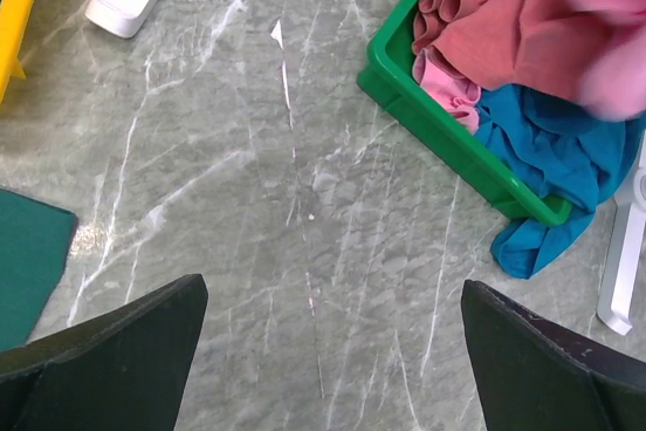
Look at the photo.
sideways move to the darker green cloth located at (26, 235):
7.9 inches to the left
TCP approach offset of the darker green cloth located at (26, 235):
3.8 inches
